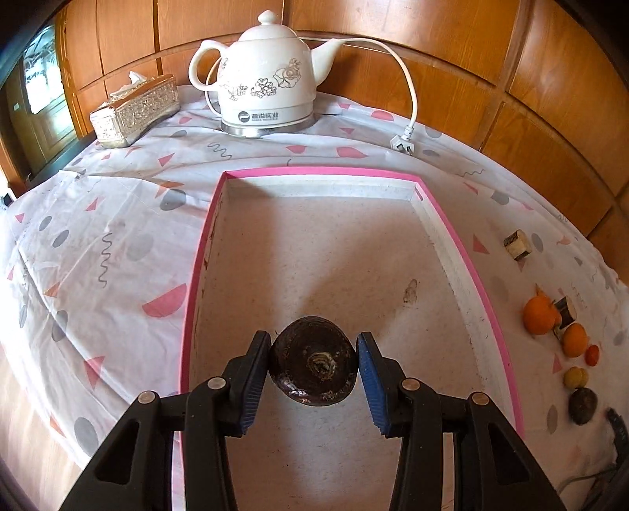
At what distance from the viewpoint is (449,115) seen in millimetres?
298

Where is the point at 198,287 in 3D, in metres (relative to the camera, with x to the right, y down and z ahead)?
(-0.067, 0.008, 0.132)

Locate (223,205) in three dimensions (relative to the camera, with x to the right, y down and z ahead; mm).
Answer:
(-74, -57, 187)

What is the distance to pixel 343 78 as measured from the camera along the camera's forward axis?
12.57 inches

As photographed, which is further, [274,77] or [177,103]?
[177,103]

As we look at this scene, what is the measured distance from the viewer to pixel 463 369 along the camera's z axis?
0.135m

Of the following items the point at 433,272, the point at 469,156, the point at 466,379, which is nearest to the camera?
the point at 466,379

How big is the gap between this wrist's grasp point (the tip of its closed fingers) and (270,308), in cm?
3.7

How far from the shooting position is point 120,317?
137 millimetres

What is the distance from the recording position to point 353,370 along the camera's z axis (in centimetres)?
10.4

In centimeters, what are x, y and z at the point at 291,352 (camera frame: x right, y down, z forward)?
(-0.9, 3.5, 10.2)

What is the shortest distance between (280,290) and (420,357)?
0.103 meters

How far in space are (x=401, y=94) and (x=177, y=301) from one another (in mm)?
437

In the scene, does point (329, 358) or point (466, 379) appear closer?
point (329, 358)

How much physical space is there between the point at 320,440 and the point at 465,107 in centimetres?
47.8

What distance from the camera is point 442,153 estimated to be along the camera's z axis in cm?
31.9

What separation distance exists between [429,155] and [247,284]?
0.334 metres

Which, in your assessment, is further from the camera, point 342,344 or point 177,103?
point 177,103

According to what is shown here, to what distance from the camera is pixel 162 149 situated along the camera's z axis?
27.0cm

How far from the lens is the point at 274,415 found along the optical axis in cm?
11.6

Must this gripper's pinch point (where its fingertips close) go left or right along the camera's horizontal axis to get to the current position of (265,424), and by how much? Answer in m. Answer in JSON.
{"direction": "left", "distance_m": 0.025}

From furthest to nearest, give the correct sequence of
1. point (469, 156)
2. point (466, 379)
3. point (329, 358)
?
1. point (469, 156)
2. point (466, 379)
3. point (329, 358)

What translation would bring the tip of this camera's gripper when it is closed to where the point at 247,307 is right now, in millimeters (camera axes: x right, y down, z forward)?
(-42, -14, 20)

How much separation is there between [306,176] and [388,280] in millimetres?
114

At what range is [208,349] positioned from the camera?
0.429 ft

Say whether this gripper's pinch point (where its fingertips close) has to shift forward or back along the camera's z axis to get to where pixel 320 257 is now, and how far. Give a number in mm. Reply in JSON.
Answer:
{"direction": "forward", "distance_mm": 48}

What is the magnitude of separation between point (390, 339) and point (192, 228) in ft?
0.591
